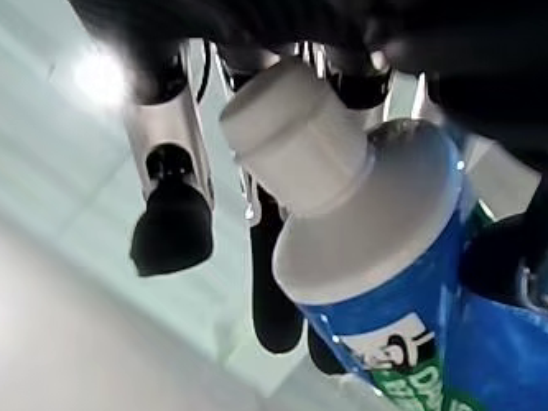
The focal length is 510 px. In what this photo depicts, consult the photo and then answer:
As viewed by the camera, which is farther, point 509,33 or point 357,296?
point 357,296

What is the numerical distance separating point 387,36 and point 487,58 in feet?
0.06

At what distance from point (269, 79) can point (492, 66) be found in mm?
42

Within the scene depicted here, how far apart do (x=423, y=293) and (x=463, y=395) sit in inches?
1.39

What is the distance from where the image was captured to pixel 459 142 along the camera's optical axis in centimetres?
11.0

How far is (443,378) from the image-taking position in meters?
0.12

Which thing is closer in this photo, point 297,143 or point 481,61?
point 481,61

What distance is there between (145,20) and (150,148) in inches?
1.83

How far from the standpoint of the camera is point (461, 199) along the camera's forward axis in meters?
0.10

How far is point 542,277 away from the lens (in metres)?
0.09

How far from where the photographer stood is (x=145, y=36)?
105 millimetres

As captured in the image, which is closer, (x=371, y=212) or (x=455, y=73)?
(x=455, y=73)

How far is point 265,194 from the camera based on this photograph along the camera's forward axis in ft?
0.47

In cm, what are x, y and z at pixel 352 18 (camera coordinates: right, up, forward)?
(1.2, 2.7, 7.9)

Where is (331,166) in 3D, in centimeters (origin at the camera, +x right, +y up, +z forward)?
(1.1, 0.7, 9.4)

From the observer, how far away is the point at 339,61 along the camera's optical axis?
120mm

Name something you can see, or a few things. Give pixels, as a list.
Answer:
- blue paste (471,339)

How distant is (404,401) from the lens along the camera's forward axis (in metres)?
0.12
